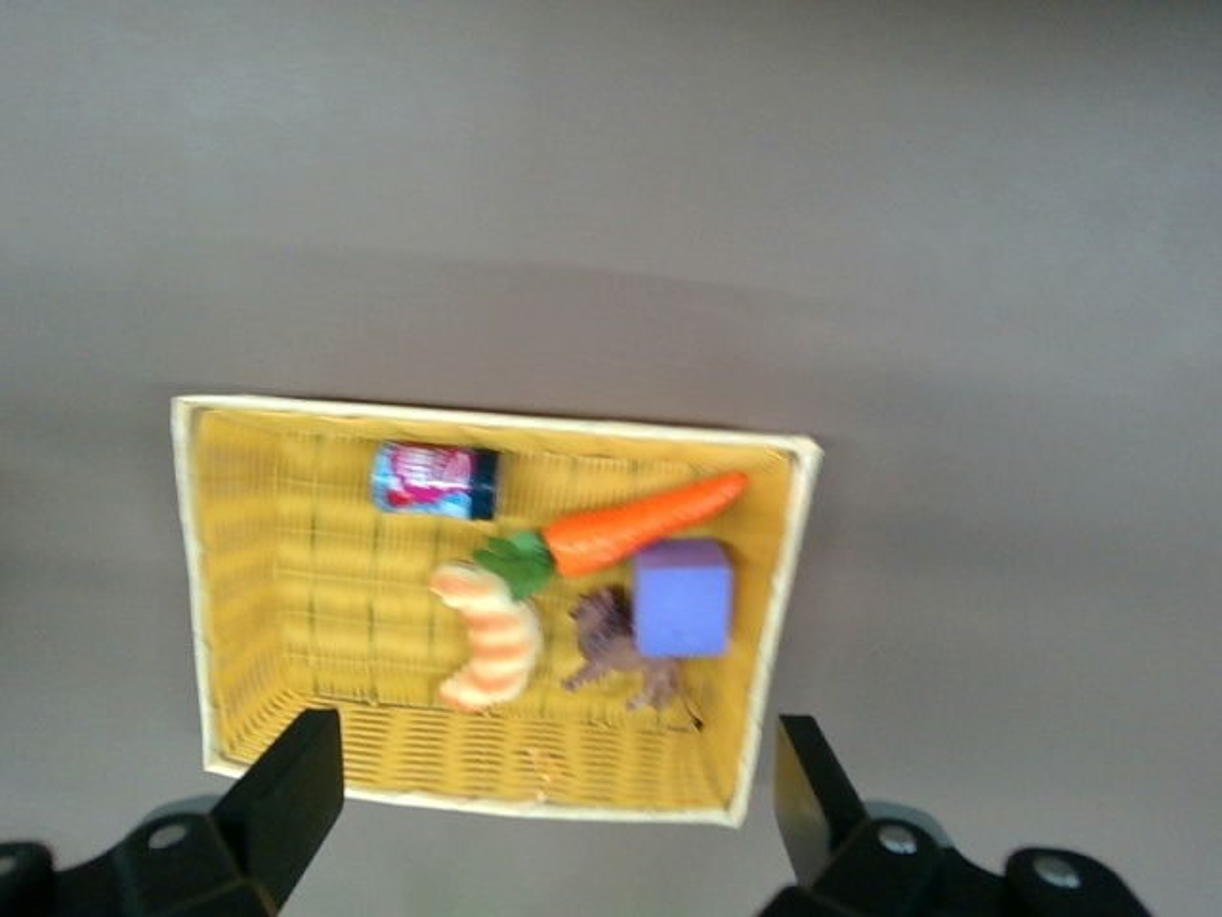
Measure the width of the yellow basket at (316, 612) from the image. Answer: 15.3 inches
Q: distance between the striped croissant toy at (503, 625) and the yellow basket at (316, 612)? Answer: 5.9 inches
So how far away from us is the striped croissant toy at (503, 625) in this picture? Answer: 20.2 inches
